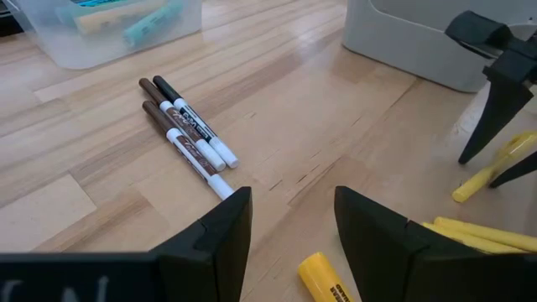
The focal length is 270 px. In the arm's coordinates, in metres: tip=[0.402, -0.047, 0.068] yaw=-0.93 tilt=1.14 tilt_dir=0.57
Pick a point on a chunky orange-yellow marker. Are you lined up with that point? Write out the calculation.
Chunky orange-yellow marker: at (332, 288)
Where the gripper would land, going straight down: (270, 274)
Offset right in the picture ≈ 0.031 m
Offset up in the picture ≈ -0.013 m
Picture right, in the arm's axes = (cos(yaw), sin(yaw)) = (cos(-0.93), sin(-0.93)) = (0.598, -0.802)
Picture up, in the arm's axes = (-sin(yaw), cos(yaw)) = (0.802, 0.598)
Move = offset right · picture right + offset up · picture up = 0.031 · (0.598, -0.802) + (-0.013) · (0.802, 0.598) = (0.008, -0.033) m
Target = tip + move = (0.402, -0.047) + (0.008, -0.033) = (0.410, -0.080) m
Distance to move = √(0.008² + (-0.033)²) = 0.034 m
Lined up (within 0.02 m)? 0.034 ≥ 0.02, so no
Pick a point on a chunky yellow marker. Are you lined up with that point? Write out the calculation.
Chunky yellow marker: at (513, 239)
Where the gripper would land, going straight down: (270, 274)
Offset right in the picture ≈ 0.161 m
Offset up in the picture ≈ 0.023 m
Picture right, in the arm's axes = (cos(yaw), sin(yaw)) = (cos(-0.93), sin(-0.93)) = (0.598, -0.802)
Picture up, in the arm's axes = (-sin(yaw), cos(yaw)) = (0.802, 0.598)
Move = offset right · picture right + offset up · picture up = 0.161 · (0.598, -0.802) + 0.023 · (0.802, 0.598) = (0.115, -0.115) m
Target = tip + move = (0.402, -0.047) + (0.115, -0.115) = (0.517, -0.162) m
Distance to move = √(0.115² + (-0.115)²) = 0.163 m
Lined up (within 0.02 m)? 0.163 ≥ 0.02, so no
